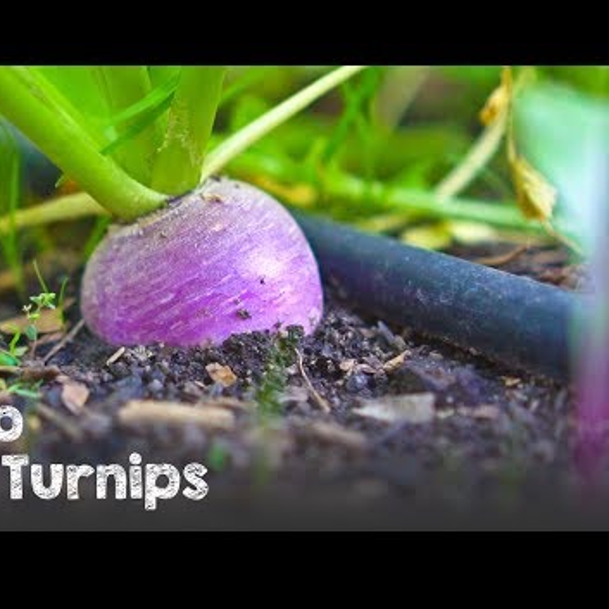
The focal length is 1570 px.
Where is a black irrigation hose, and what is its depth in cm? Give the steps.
Position in the image: (449, 295)
Edges: (294, 213), (570, 340)
Span in the image = √((570 - 294)² + (340 - 213)²) = 304 px
Actual span ≈ 8.3 cm
Distance = focal length · actual span / span in the image = 1570 · 8.3 / 304 = 42.9 cm
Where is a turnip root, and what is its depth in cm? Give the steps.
Position in the image: (202, 271)
Edges: (81, 292), (311, 252)
Span in the image = √((311 - 81)² + (292 - 252)²) = 233 px
Actual span ≈ 6.4 cm
Distance = focal length · actual span / span in the image = 1570 · 6.4 / 233 = 43.1 cm
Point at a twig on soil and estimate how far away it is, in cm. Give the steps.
Position in the image: (173, 414)
Edges: (118, 411), (233, 418)
Span in the image = √((233 - 118)² + (418 - 411)²) = 115 px
Actual span ≈ 2.8 cm
Distance = focal length · actual span / span in the image = 1570 · 2.8 / 115 = 38.2 cm
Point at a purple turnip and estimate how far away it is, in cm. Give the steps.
Position in the image: (169, 207)
Edges: (4, 66), (307, 332)
Span in the image = √((307 - 4)² + (332 - 66)²) = 403 px
Actual span ≈ 11.1 cm
Distance = focal length · actual span / span in the image = 1570 · 11.1 / 403 = 43.2 cm
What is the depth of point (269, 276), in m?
0.43
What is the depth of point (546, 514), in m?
0.36
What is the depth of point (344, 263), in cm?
48.0
